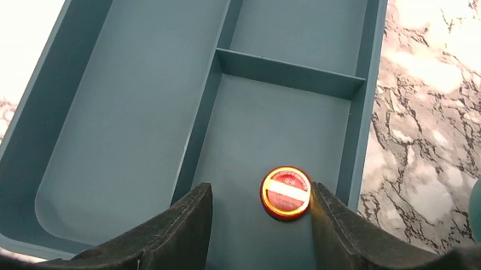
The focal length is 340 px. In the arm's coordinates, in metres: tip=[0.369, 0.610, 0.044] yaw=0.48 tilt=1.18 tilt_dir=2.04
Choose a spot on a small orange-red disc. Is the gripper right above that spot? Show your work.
Small orange-red disc: at (285, 192)
Where the gripper would land: (261, 195)
Gap right in the picture ≈ 0.011 m
Gap up in the picture ≈ 0.001 m
Picture right, in the arm's axes = (cos(yaw), sin(yaw)) = (cos(0.48), sin(0.48)) = (0.887, 0.462)
Picture up, in the arm's axes = (-sin(yaw), cos(yaw)) = (-0.462, 0.887)
Move = gap right × picture right + gap up × picture up = 0.011 × (0.887, 0.462) + 0.001 × (-0.462, 0.887) = (0.009, 0.006) m
Goal = tip + move = (0.369, 0.610) + (0.009, 0.006) = (0.378, 0.616) m
Distance to move = √(0.009² + 0.006²) = 0.011 m
Lined up (within 0.02 m)? 0.011 < 0.02, so yes
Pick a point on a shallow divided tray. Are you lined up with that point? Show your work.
Shallow divided tray: at (215, 62)
Where the gripper would land: (261, 195)
Gap right in the picture ≈ -0.024 m
Gap up in the picture ≈ 0.068 m
Picture right, in the arm's axes = (cos(yaw), sin(yaw)) = (cos(0.48), sin(0.48)) = (0.887, 0.462)
Picture up, in the arm's axes = (-sin(yaw), cos(yaw)) = (-0.462, 0.887)
Move = gap right × picture right + gap up × picture up = -0.024 × (0.887, 0.462) + 0.068 × (-0.462, 0.887) = (-0.053, 0.049) m
Goal = tip + move = (0.369, 0.610) + (-0.053, 0.049) = (0.316, 0.659) m
Distance to move = √((-0.053)² + 0.049²) = 0.072 m
Lined up (within 0.02 m)? 0.072 ≥ 0.02, so no
